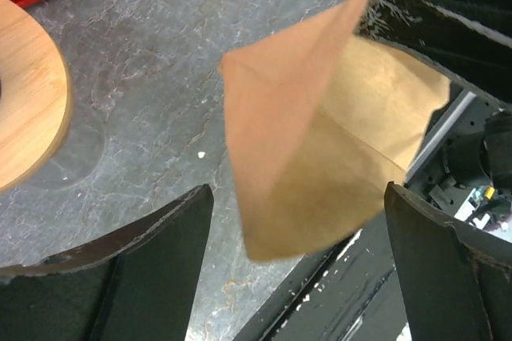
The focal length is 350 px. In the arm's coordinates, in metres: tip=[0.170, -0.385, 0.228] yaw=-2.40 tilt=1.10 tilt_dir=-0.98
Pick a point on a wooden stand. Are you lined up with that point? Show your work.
Wooden stand: at (13, 144)
Where the gripper would land if lowered straight down: (298, 193)
Gap right in the image ≈ -0.136 m
Gap up in the image ≈ 0.027 m
Image right, in the arm's axes = (cos(yaw), sin(yaw)) = (cos(-2.40), sin(-2.40)) = (-0.737, -0.675)
Image up, in the arm's axes = (-sin(yaw), cos(yaw)) = (0.675, -0.737)
Move = gap right × image right + gap up × image up = -0.136 × (-0.737, -0.675) + 0.027 × (0.675, -0.737) = (0.118, 0.072) m
New position = tip + move = (0.170, -0.385) + (0.118, 0.072) = (0.288, -0.313) m
Distance to move = √(0.118² + 0.072²) = 0.138 m
Lined up (within 0.02 m)? 0.138 ≥ 0.02, so no
